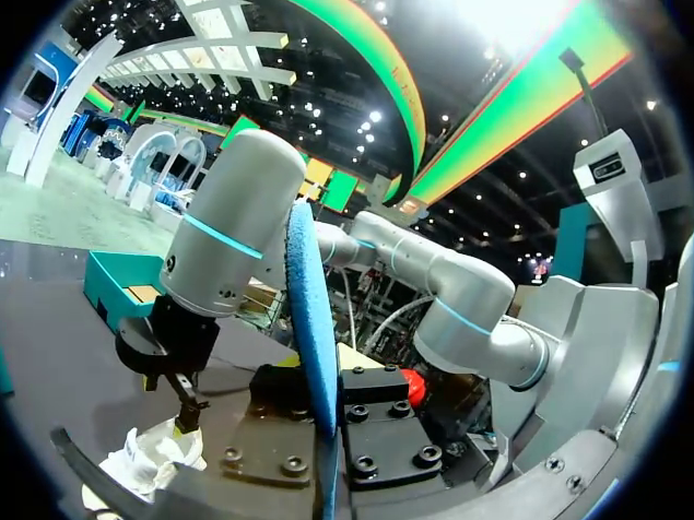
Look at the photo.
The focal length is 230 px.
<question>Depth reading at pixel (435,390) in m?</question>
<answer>2.45m</answer>
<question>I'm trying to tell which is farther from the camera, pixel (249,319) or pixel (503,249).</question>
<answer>pixel (503,249)</answer>
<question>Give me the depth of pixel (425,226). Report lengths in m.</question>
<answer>7.42m</answer>
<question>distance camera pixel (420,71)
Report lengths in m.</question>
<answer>3.30m</answer>
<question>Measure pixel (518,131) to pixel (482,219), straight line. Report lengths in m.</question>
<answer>4.34m</answer>
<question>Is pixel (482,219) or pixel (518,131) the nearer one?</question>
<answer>pixel (518,131)</answer>
